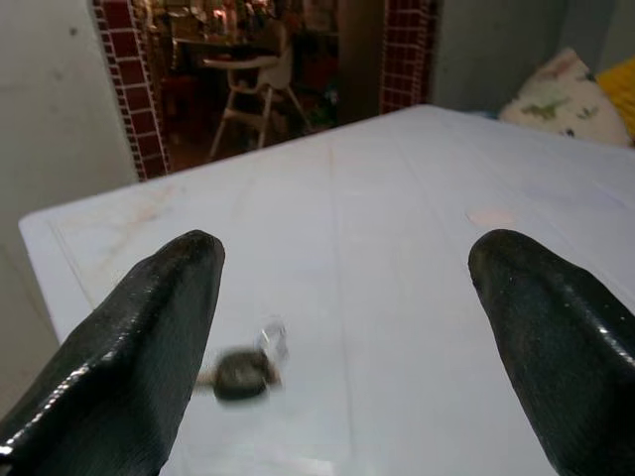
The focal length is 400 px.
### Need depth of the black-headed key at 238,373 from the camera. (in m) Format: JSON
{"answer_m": 0.251}

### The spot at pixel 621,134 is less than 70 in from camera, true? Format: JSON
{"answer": true}

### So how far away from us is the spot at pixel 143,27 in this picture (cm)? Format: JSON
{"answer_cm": 79.9}

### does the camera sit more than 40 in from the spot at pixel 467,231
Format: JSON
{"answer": false}

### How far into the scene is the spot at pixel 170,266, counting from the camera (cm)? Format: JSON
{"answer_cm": 7.6}

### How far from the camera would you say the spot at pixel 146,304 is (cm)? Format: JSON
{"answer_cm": 6.5}

